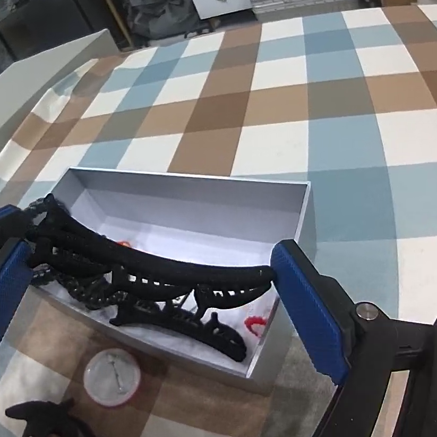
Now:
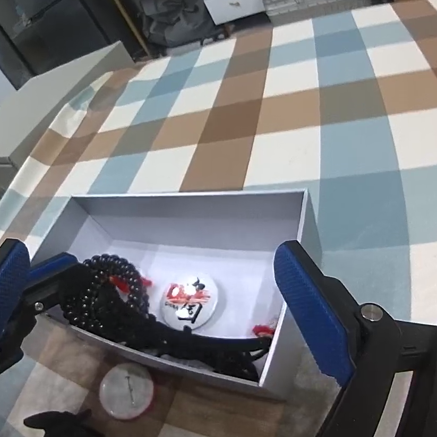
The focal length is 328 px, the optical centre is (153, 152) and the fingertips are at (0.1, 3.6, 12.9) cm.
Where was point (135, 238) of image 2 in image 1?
[129, 216]
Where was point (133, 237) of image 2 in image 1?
[128, 215]
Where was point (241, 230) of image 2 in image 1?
[238, 217]
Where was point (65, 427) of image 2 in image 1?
[48, 417]
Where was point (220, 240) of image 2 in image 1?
[216, 225]
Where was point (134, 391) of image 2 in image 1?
[119, 377]
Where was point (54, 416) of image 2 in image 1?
[37, 405]
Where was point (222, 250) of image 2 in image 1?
[215, 235]
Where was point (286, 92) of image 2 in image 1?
[274, 86]
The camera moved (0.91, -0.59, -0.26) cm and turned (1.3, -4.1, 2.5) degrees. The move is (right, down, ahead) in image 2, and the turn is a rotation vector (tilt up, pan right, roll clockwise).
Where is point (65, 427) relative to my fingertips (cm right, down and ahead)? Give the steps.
In image 1: (48, 417)
Lens distortion: too large to triangulate
Estimated depth ≈ 13.8 cm
Right of the camera ≈ -5.3 cm
Down from the camera ≈ 16.3 cm
Offset = (right, down, depth) − fingertips = (-5.3, 16.3, 13.8) − (0.1, 3.6, 12.9) = (-5.4, 12.7, 0.9) cm
Between the fingers? no
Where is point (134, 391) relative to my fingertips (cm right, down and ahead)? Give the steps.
In image 1: (119, 377)
Lens distortion: large, but it has little effect on this depth
Without the rotation = (119, 377) rotated by (-1.3, 4.1, -2.5) degrees = (152, 388)
Disparity in x = 152 − 134 = 18 px
Pixels from centre = 152 − 153 = -1 px
Depth = (focal length × move right − pixels from centre × move ahead) / disparity = (328 × 0.91 − (-1) × (-0.26)) / 18 = (298.48 − 0.26) / 18 = 298.22 / 18 = 16.6 cm
Right of the camera ≈ -1.2 cm
Down from the camera ≈ 15.1 cm
Offset = (right, down, depth) − fingertips = (-1.2, 15.1, 16.6) − (0.1, 3.6, 12.9) = (-1.3, 11.5, 3.7) cm
Between the fingers? no
